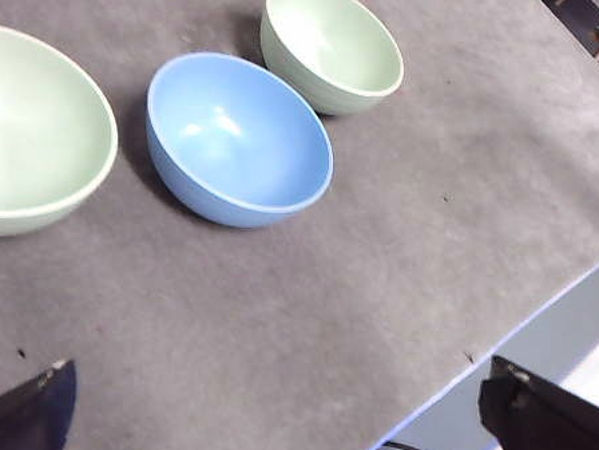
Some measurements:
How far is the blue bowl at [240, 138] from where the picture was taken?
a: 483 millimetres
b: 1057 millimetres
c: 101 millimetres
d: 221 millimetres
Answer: a: 483 millimetres
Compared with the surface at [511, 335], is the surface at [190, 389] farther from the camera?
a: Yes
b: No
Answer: b: No
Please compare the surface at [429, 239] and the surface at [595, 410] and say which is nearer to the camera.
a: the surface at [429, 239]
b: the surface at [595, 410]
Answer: b: the surface at [595, 410]
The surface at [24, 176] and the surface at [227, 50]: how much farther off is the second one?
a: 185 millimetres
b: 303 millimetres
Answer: a: 185 millimetres
